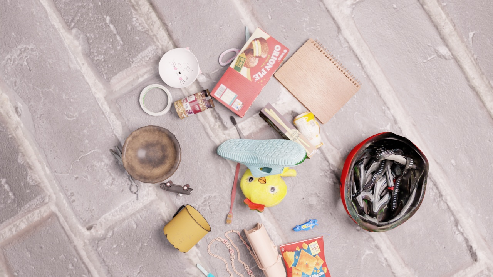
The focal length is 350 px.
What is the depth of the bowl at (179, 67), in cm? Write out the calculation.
Opposite edges: (158, 71), (200, 71)
Physical size ≈ 12.3 cm
Size in the image = 200 − 158 = 42 px
Depth = focal length × physical size / size in the image = 350 × 12.3 / 42 = 102.5 cm
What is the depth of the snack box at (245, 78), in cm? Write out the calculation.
Opposite edges: (273, 38), (225, 106)
Physical size ≈ 24.1 cm
Size in the image = √((273 − 225)² + (106 − 38)²) = 83 px
Depth = focal length × physical size / size in the image = 350 × 24.1 / 83 = 101.6 cm
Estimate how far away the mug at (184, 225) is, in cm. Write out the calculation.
Opposite edges: (169, 242), (201, 213)
Physical size ≈ 12.0 cm
Size in the image = √((201 − 169)² + (242 − 213)²) = 43 px
Depth = focal length × physical size / size in the image = 350 × 12.0 / 43 = 97.7 cm
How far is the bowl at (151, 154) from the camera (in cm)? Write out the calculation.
Opposite edges: (121, 154), (181, 154)
Physical size ≈ 16.9 cm
Size in the image = 181 − 121 = 60 px
Depth = focal length × physical size / size in the image = 350 × 16.9 / 60 = 98.6 cm
